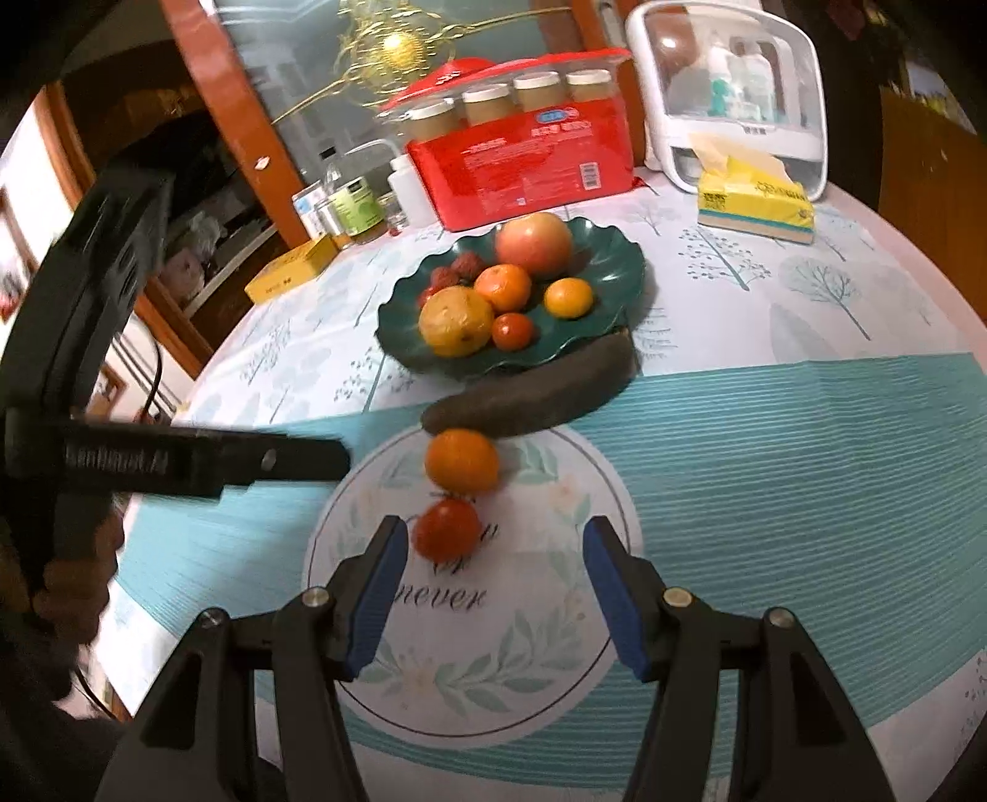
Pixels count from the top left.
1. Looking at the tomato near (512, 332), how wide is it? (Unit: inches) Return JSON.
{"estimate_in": 1.2}
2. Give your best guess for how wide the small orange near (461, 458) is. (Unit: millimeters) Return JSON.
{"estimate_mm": 40}
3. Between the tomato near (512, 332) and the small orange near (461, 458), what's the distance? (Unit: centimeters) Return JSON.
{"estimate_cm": 11.0}
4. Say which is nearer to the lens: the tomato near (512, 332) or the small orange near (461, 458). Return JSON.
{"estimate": "small orange"}
